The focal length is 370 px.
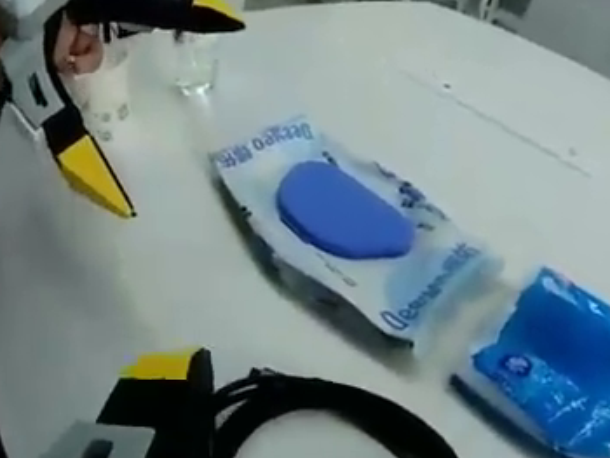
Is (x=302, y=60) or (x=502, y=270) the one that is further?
(x=302, y=60)

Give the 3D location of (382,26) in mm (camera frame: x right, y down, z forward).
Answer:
(139, -417, 674)

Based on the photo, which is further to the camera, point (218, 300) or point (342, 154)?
point (342, 154)

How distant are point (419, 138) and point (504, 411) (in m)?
0.282

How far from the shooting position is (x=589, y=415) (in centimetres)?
12.7

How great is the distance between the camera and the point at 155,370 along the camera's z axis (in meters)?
0.099

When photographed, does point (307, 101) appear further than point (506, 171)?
Yes

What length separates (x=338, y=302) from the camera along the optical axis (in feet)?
0.732

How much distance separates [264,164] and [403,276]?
0.148 m

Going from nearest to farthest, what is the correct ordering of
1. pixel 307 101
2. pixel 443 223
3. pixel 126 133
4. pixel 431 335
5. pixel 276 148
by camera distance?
pixel 431 335
pixel 443 223
pixel 276 148
pixel 126 133
pixel 307 101

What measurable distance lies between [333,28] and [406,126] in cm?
38.5

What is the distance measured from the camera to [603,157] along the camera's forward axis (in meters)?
0.352

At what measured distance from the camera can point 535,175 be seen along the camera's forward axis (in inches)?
12.57

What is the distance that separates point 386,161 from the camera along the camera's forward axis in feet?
1.081

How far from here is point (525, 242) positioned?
10.04 inches

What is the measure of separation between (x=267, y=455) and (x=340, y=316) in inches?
3.74

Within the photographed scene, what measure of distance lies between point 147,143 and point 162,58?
0.255 m

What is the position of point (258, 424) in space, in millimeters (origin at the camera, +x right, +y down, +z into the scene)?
(-30, 99, 172)

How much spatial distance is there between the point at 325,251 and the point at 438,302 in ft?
0.260

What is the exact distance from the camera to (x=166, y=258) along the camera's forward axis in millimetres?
248

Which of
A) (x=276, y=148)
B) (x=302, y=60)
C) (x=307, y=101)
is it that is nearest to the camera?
(x=276, y=148)

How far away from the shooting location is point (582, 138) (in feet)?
1.262

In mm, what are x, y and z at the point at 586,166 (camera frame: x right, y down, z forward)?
(324, -70, 336)
